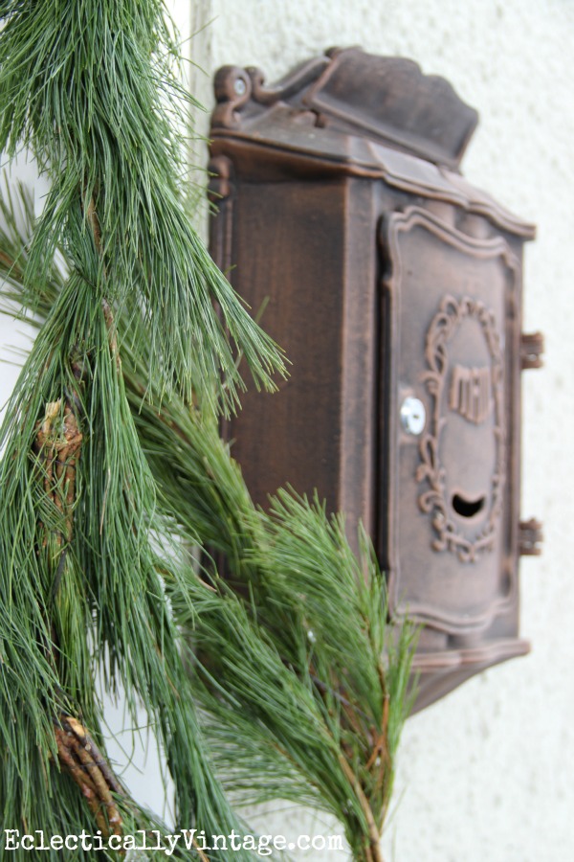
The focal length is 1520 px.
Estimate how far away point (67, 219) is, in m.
0.731
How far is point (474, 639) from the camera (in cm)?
100.6
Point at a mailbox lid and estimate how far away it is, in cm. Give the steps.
Location: (354, 128)
Edge pixels: (216, 97), (532, 226)
Size in pixels = √((532 − 216)² + (226 − 97)²) = 341 px
True size ≈ 22.4 cm
Depth = focal length × true size ÷ size in pixels = 1520 × 22.4 ÷ 341 = 99.8 cm
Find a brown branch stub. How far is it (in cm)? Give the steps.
Location: (58, 463)
Edge pixels: (56, 401), (62, 545)
Size in pixels = √((62 − 56)² + (545 − 401)²) = 144 px
True size ≈ 6.9 cm
Depth = focal length × true size ÷ size in pixels = 1520 × 6.9 ÷ 144 = 72.8 cm
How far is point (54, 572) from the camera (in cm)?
72.8
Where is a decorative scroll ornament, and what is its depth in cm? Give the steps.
Location: (462, 405)
Edge pixels: (460, 558), (464, 298)
Size in pixels = √((464 − 460)² + (558 − 298)²) = 260 px
True size ≈ 16.9 cm
Depth = focal length × true size ÷ size in pixels = 1520 × 16.9 ÷ 260 = 98.8 cm
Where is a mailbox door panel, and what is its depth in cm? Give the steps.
Location: (456, 428)
Edge pixels: (445, 221), (453, 632)
Size in pixels = √((453 − 445)² + (632 − 221)²) = 411 px
True size ≈ 26.8 cm
Depth = focal length × true size ÷ size in pixels = 1520 × 26.8 ÷ 411 = 99.1 cm
